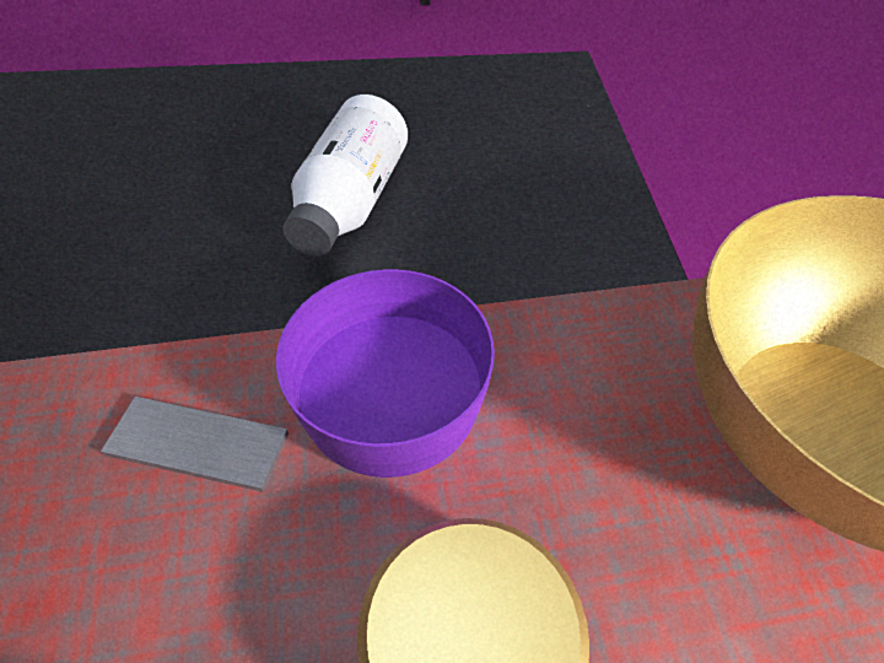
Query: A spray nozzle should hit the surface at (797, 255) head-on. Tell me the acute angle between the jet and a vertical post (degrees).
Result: 67
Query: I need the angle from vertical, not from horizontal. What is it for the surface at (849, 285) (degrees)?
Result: 32
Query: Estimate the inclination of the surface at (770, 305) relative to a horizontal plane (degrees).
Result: 49
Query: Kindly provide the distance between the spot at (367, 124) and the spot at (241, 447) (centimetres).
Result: 21.4
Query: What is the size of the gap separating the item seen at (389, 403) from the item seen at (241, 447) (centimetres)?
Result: 0.8
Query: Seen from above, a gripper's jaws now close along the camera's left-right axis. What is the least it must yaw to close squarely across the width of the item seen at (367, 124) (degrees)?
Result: 16
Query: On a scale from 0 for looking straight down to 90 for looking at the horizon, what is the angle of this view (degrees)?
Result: 38
